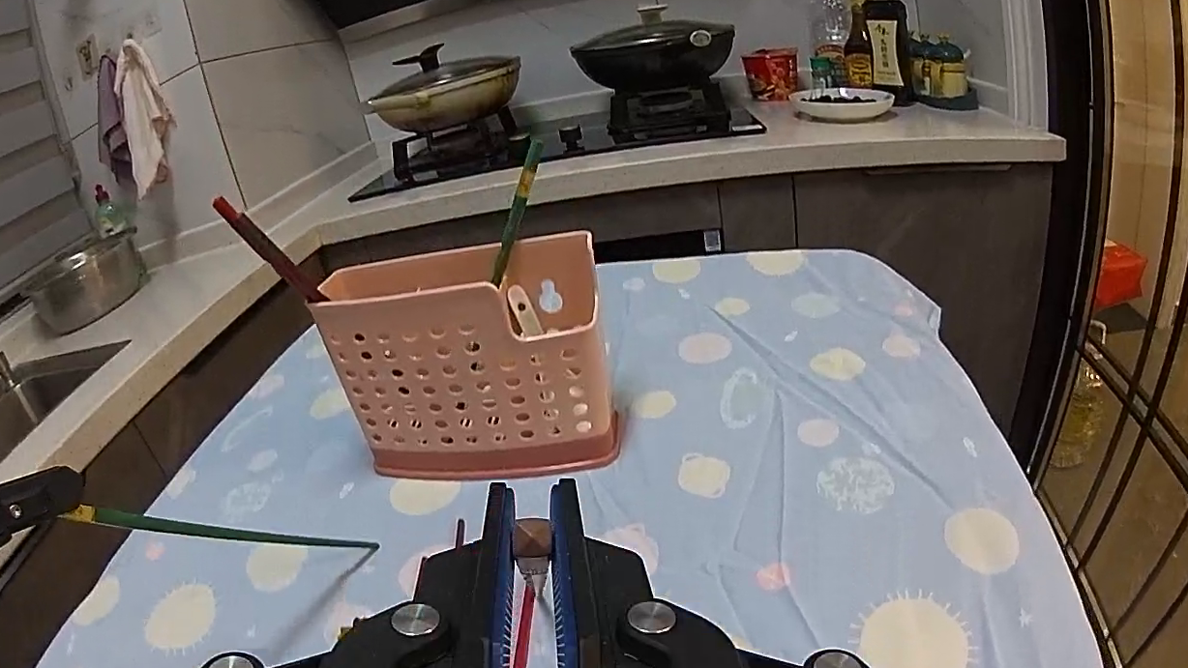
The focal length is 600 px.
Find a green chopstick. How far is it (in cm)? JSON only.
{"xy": [87, 514], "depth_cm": 19.5}
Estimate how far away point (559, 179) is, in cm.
88.5
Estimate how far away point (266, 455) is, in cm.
49.3
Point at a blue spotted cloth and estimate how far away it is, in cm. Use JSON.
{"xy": [813, 479], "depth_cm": 34.3}
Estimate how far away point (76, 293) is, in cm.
84.3
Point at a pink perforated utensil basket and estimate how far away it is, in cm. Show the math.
Location: (447, 392)
Edge pixels: (448, 251), (480, 477)
Size in pixels = √((480 − 448)² + (477 − 251)²) = 228 px
Actual size ≈ 15.9 cm
Depth = focal length × actual size / size in pixels = 600 × 15.9 / 228 = 41.8 cm
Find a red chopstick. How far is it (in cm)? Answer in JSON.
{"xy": [238, 221], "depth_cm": 33.2}
